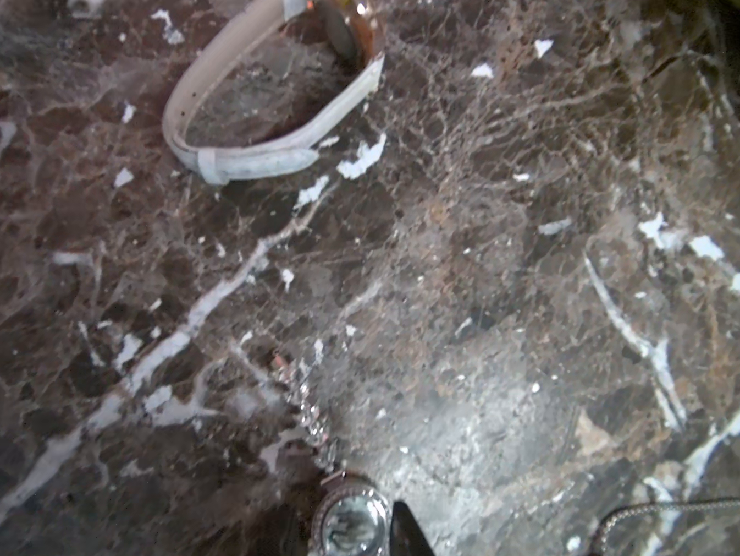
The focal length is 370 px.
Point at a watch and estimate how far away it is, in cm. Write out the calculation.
Location: (226, 52)
Edge pixels: (220, 31), (333, 127)
Span in pixels = √((333 − 220)² + (127 − 31)²) = 148 px
Physical span ≈ 4.3 cm
Depth = focal length × physical span / span in pixels = 370 × 4.3 / 148 = 10.8 cm
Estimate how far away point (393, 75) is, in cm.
13.5
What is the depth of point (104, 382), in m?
0.114
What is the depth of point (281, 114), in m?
0.128
